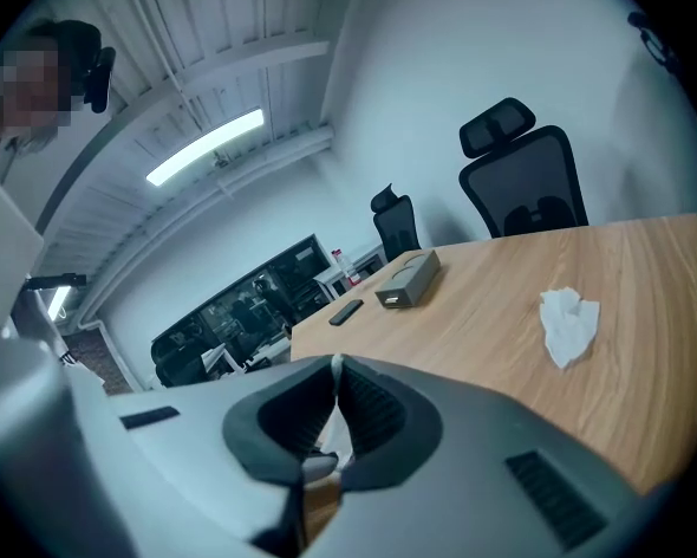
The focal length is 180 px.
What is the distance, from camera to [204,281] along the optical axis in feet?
7.766

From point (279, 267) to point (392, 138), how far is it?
2.350 m

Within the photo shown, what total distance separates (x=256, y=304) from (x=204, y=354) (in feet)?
4.415

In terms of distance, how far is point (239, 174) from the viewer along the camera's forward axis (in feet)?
6.044

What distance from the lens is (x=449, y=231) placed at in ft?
5.176

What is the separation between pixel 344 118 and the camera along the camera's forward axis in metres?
1.734

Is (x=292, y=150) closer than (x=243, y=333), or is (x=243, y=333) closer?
(x=292, y=150)

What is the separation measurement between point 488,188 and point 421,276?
22.83 inches

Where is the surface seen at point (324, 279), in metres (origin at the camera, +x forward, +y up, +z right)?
(2.023, -0.008, -0.276)

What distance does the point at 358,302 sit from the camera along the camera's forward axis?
71.6 cm

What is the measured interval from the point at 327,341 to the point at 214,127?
184.4 centimetres

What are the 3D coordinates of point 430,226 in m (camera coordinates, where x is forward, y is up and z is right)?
(1.752, 0.543, 0.865)

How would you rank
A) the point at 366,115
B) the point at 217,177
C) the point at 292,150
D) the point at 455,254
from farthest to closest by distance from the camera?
the point at 292,150
the point at 217,177
the point at 366,115
the point at 455,254

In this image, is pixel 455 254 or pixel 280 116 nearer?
pixel 455 254

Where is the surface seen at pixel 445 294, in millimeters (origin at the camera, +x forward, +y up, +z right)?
(441, -43, 255)

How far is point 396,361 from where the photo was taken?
0.336 meters

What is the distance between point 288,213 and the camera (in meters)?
2.625

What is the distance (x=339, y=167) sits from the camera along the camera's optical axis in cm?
249.4

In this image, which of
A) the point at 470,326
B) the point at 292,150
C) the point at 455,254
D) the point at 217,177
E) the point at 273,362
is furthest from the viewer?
the point at 273,362

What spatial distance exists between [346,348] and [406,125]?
1765mm

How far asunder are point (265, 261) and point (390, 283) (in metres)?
2.540

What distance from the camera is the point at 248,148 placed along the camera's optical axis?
82.41 inches

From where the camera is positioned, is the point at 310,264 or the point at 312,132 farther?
the point at 310,264
